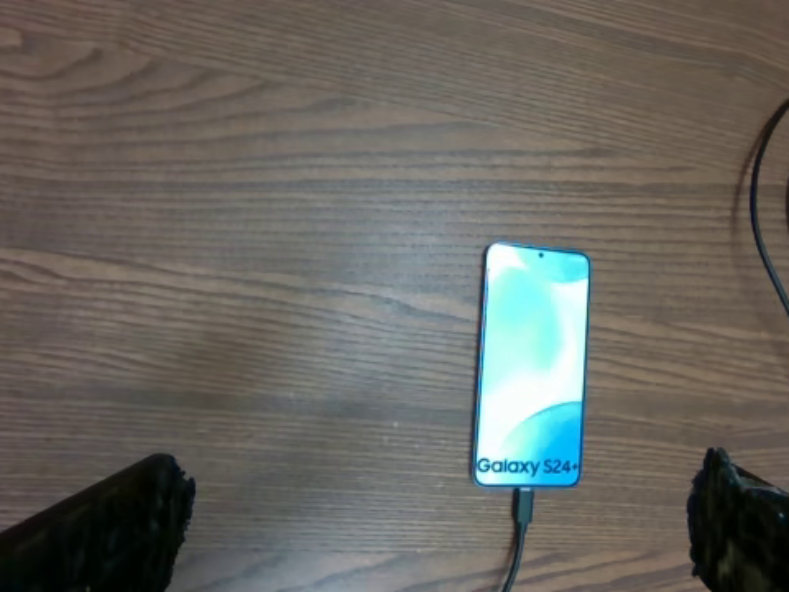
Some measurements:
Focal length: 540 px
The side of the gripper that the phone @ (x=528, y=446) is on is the right.
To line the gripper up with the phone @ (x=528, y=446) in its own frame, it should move 53 millimeters to the right and 168 millimeters down.
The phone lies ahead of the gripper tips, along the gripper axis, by 198 millimeters.
